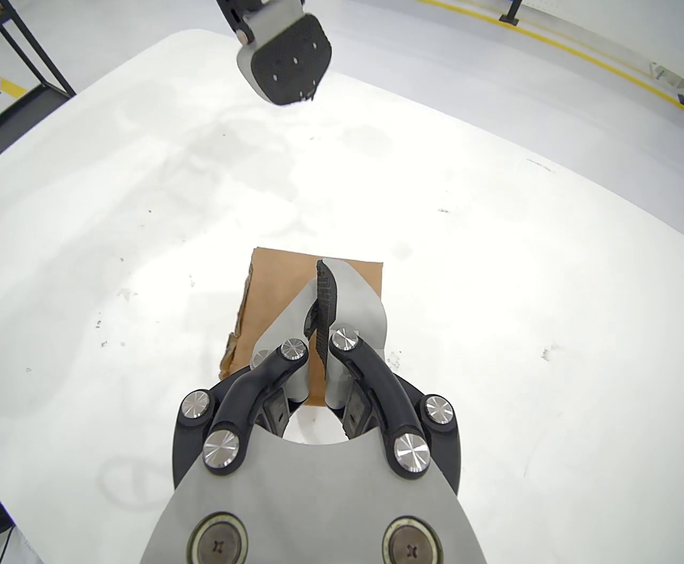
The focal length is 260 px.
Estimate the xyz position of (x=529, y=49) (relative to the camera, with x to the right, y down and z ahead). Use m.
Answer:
(1.451, -1.601, 1.623)

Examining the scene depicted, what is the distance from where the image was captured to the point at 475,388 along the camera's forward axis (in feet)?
0.66

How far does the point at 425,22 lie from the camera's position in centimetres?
174.5

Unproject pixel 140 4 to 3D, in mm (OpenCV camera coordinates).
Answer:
(-1562, -2274, 1913)

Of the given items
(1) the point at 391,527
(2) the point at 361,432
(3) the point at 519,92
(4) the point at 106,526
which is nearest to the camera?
(1) the point at 391,527

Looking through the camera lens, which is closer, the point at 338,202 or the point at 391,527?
the point at 391,527

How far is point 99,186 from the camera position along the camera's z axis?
0.964ft

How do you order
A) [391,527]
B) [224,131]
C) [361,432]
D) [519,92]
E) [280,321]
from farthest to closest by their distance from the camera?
1. [519,92]
2. [224,131]
3. [280,321]
4. [361,432]
5. [391,527]

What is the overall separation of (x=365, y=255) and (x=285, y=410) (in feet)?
0.62

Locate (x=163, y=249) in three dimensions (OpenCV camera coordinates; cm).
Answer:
(-16.6, -2.4, 25.9)

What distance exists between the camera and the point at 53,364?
214mm

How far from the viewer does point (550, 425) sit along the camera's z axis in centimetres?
18.8

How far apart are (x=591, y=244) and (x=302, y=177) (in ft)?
1.07

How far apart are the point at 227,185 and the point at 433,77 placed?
176.5cm

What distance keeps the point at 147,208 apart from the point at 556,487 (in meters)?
0.45

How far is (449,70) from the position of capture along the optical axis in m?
1.49

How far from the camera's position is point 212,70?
379 mm

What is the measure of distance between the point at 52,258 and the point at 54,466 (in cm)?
19.9

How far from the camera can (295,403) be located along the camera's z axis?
84mm

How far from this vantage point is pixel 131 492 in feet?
0.58

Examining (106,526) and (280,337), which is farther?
(106,526)

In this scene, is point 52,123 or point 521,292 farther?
point 52,123

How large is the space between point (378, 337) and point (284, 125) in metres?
0.33
